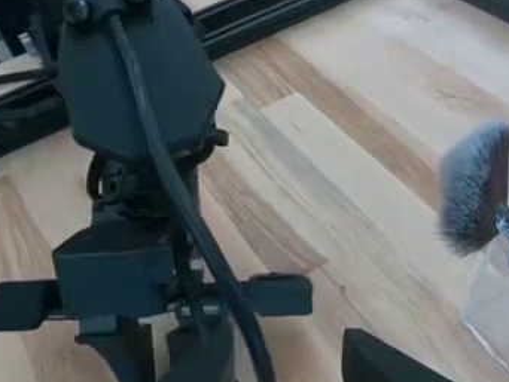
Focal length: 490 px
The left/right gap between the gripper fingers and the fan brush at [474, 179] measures 9 cm to the right.
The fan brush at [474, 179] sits 21 cm from the camera.
